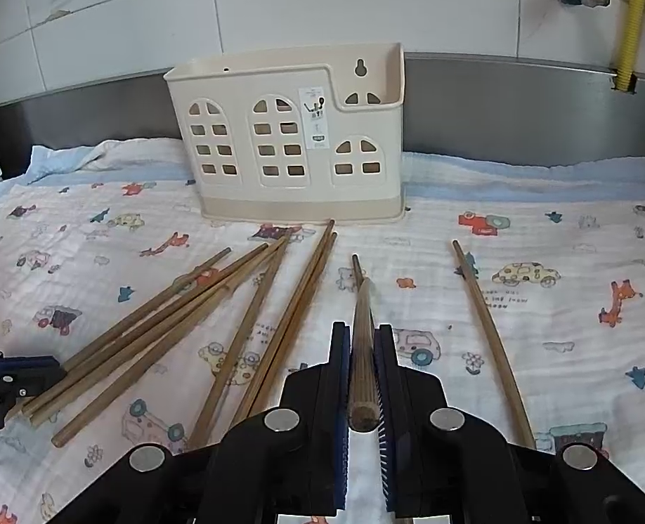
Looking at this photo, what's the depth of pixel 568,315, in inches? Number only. 10.2
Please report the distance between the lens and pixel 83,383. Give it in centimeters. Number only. 25.9
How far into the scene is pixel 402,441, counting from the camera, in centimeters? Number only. 7.8
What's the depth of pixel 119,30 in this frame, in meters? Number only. 0.455
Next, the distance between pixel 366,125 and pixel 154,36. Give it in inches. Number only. 13.0
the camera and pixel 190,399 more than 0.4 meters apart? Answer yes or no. no
